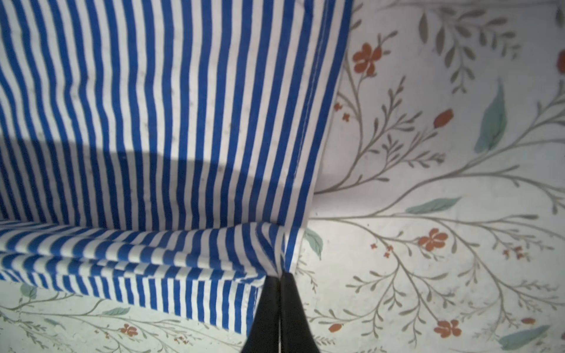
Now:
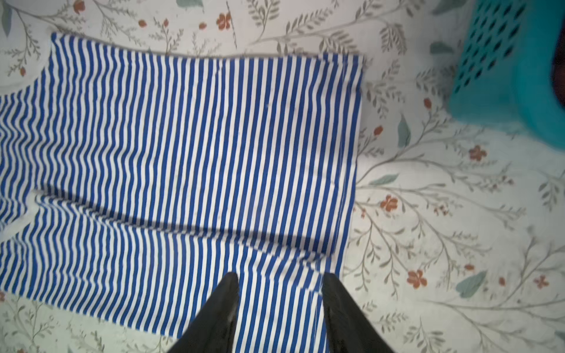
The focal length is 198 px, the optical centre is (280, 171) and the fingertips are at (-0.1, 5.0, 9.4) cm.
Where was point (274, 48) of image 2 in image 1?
out of view
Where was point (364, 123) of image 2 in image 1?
[419, 103]
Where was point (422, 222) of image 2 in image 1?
[477, 267]
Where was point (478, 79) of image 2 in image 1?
out of view
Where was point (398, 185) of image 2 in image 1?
[456, 215]
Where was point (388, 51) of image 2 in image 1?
out of view
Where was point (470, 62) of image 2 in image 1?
out of view
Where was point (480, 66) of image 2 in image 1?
out of view
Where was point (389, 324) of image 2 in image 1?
out of view
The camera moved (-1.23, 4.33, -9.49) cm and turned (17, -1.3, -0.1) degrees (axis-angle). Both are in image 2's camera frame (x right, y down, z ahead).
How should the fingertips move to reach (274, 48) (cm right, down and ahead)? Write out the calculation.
Same point in image 1: out of view, so can't triangulate
Estimated depth ≈ 20.2 cm
Right of the camera ≈ -0.7 cm
Down from the camera ≈ -11.8 cm
Offset = (right, down, depth) - fingertips = (-0.7, -11.8, 20.2) - (-0.1, 5.0, 9.4) = (-0.6, -16.8, 10.8) cm
Would the fingertips close on that exact spot? no
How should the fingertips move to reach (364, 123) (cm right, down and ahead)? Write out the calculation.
Same point in image 1: (419, 103)
Lens distortion: small
Without the rotation = (419, 103) rotated by (-17, 1.3, 0.1) degrees = (418, 164)
Disparity in x = 418 - 364 = 54 px
Pixels from centre = 418 - 280 = 138 px
Depth = (focal length * move right - pixels from centre * move ahead) / disparity = (198 * (-1.23) - 138 * (-9.49)) / 54 = (-243.54 - (-1309.62)) / 54 = 1066.08 / 54 = 19.7 cm
Right of the camera ≈ 8.4 cm
Down from the camera ≈ -4.5 cm
Offset = (right, down, depth) - fingertips = (8.4, -4.5, 19.7) - (-0.1, 5.0, 9.4) = (8.5, -9.5, 10.3) cm
Would the fingertips close on that exact spot? no
